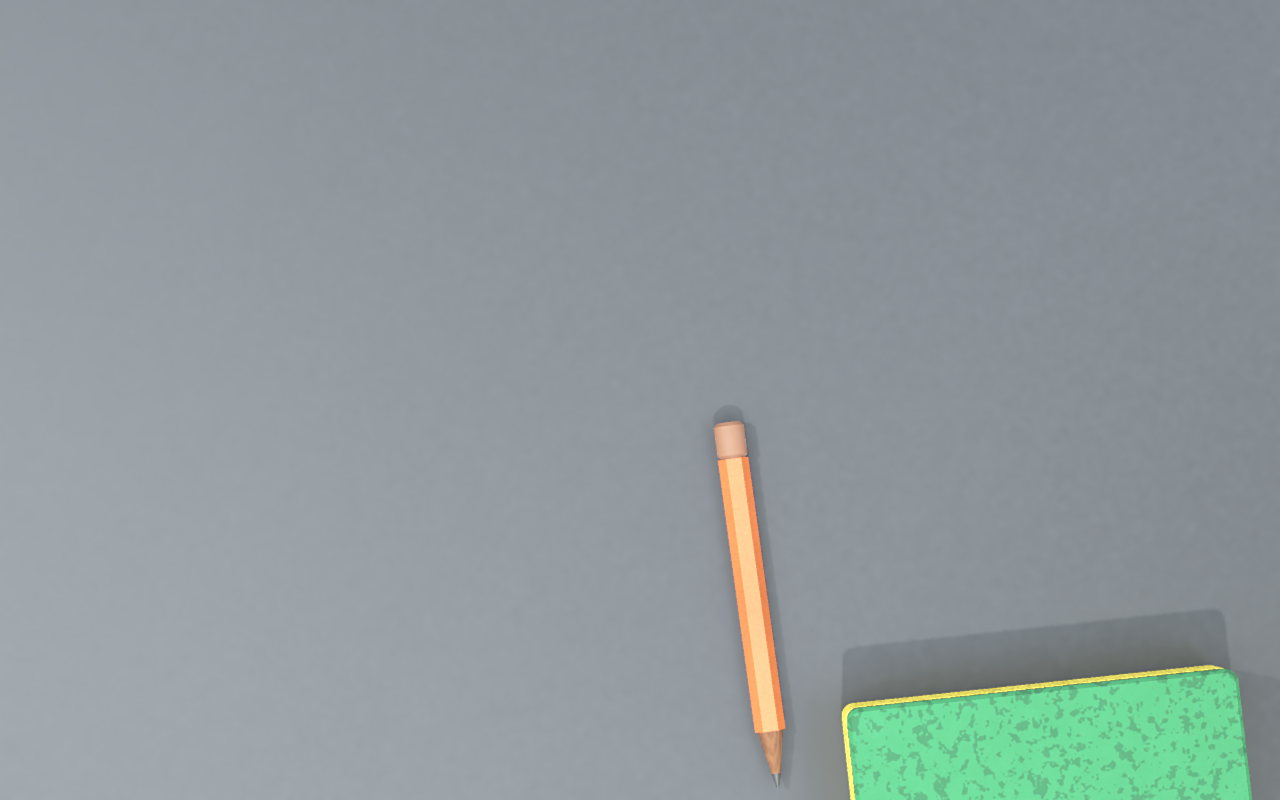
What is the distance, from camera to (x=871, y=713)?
734 mm

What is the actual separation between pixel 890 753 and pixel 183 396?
21.4cm

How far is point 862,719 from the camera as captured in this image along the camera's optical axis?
0.734 m

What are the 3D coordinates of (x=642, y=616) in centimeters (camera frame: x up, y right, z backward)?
(-5.9, 0.1, -75.9)

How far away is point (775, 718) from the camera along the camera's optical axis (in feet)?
2.461

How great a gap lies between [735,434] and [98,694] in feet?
0.611

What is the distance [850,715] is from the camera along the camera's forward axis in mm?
734

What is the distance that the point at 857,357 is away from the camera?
2.501ft

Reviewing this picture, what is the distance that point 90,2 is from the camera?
767mm

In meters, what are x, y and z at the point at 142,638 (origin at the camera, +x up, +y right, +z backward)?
(-0.065, -0.135, -0.759)

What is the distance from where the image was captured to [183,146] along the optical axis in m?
0.765

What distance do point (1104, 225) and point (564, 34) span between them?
15.7 cm

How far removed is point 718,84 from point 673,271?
0.173 ft

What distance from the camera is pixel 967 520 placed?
0.760 metres
